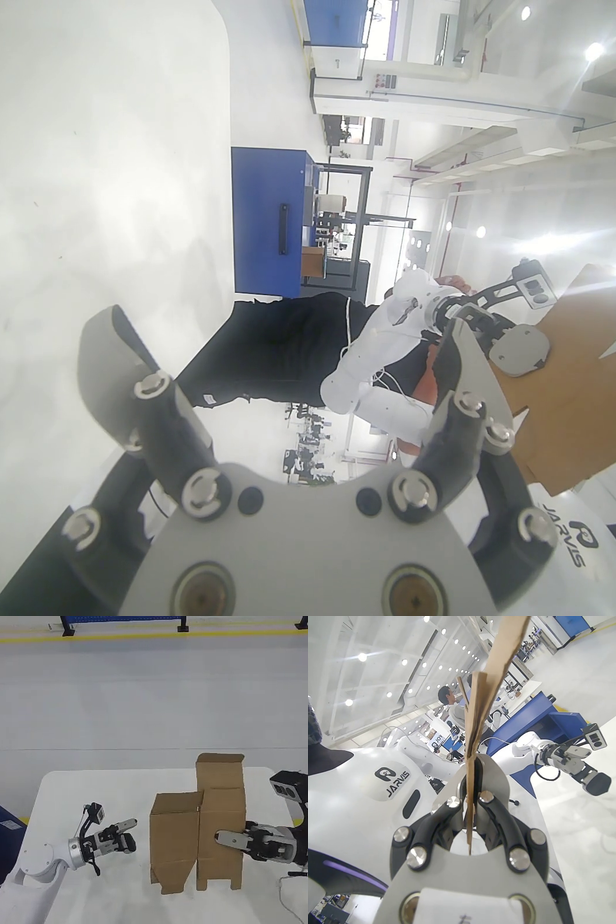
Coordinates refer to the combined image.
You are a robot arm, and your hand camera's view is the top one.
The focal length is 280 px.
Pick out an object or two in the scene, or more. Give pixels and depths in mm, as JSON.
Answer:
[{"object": "blue cabinet", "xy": [269, 222], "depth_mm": 763}, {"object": "carton", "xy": [596, 372], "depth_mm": 242}]

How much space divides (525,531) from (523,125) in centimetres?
652.3

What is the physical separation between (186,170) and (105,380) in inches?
17.42

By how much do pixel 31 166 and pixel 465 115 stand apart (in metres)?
6.458

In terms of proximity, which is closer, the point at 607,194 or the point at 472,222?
the point at 607,194

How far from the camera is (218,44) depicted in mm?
472

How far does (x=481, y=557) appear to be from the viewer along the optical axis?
6.0cm

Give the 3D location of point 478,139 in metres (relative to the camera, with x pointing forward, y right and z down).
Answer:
(5.644, 3.586, -3.563)

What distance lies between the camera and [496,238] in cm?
560.5

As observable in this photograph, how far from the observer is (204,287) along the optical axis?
0.538 meters

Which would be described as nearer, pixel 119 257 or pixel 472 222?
pixel 119 257

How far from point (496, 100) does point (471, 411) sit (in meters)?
6.517

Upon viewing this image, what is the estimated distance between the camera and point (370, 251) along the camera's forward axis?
6.745 metres

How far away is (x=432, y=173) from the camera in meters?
6.963

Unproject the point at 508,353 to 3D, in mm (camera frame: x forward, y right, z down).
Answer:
(304, 224, 51)

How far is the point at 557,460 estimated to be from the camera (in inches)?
9.20

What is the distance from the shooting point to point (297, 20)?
3.740m
